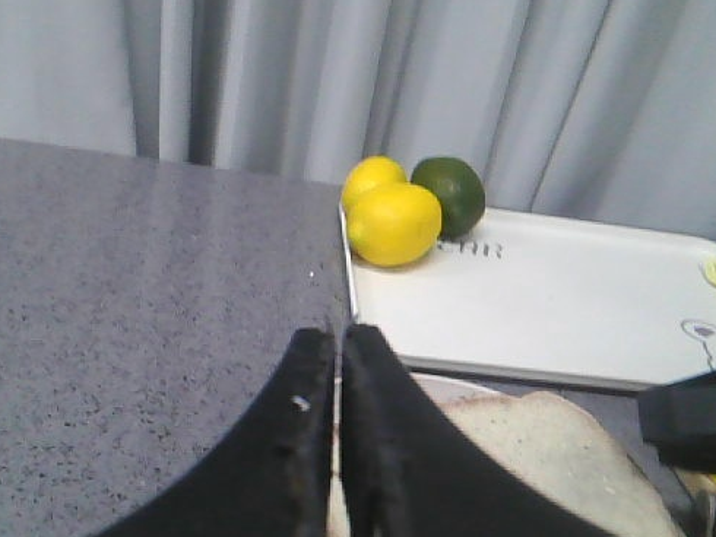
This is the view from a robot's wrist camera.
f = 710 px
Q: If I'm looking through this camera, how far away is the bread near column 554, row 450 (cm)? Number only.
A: 30.8
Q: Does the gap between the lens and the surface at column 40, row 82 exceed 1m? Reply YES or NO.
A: NO.
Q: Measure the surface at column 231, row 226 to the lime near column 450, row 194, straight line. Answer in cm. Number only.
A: 18.4
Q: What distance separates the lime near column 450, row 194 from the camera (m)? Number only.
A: 0.599
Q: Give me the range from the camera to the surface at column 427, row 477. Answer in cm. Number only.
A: 7.4
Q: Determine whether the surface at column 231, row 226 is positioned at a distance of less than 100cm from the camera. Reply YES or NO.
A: YES.
